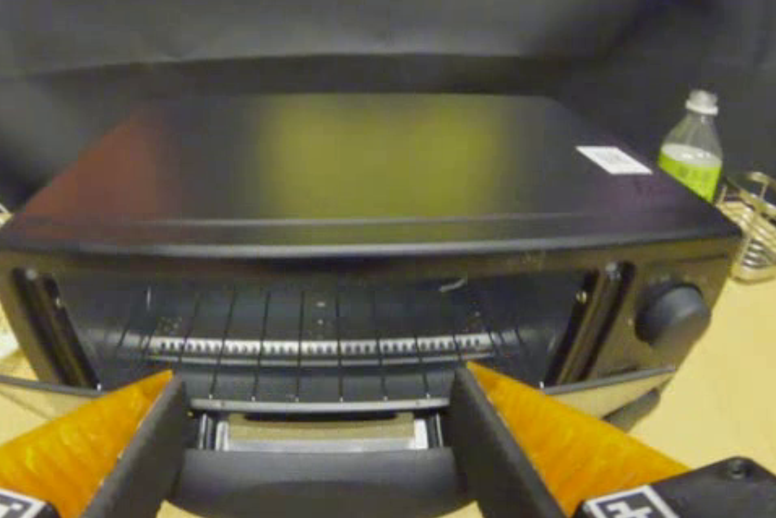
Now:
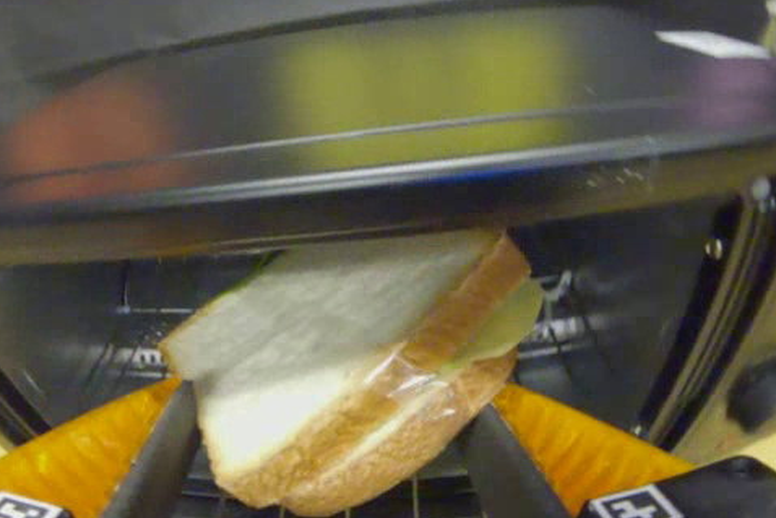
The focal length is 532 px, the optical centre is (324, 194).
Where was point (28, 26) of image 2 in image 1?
[31, 26]
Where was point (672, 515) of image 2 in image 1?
on the gripper
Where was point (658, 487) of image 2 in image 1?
on the gripper
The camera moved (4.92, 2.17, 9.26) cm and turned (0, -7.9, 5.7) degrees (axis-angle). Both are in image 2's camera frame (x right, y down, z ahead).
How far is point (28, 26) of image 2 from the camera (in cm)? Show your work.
Same point in image 1: (31, 26)
Lens distortion: too large to triangulate
Depth ≈ 59.0 cm
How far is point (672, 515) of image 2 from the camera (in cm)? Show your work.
Same point in image 1: it moves with the camera, so can't triangulate
Depth ≈ 5.9 cm
